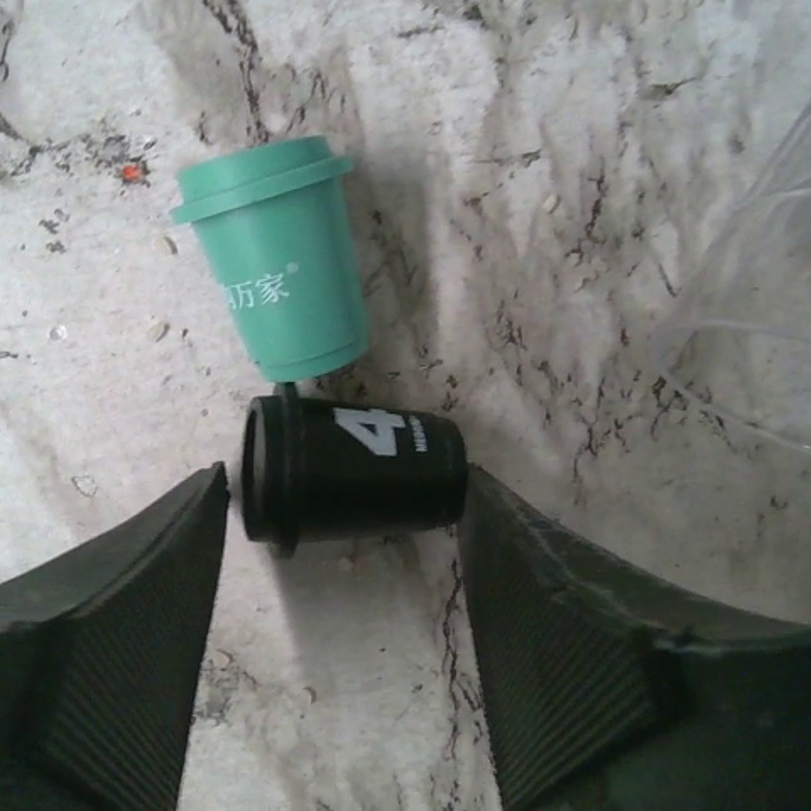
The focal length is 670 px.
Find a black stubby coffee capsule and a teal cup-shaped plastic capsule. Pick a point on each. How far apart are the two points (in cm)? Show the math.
Black stubby coffee capsule: at (332, 468), depth ≈ 13.0 cm
Teal cup-shaped plastic capsule: at (264, 206), depth ≈ 11.6 cm
Difference across the image ≈ 4.8 cm
Depth difference = 13.0 - 11.6 = 1.4 cm
Total distance = √(difference across the image² + depth difference²) = √(4.8² + 1.4²) = 5.0 cm
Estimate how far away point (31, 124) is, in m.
0.143
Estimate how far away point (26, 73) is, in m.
0.142
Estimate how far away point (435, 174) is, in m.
0.148
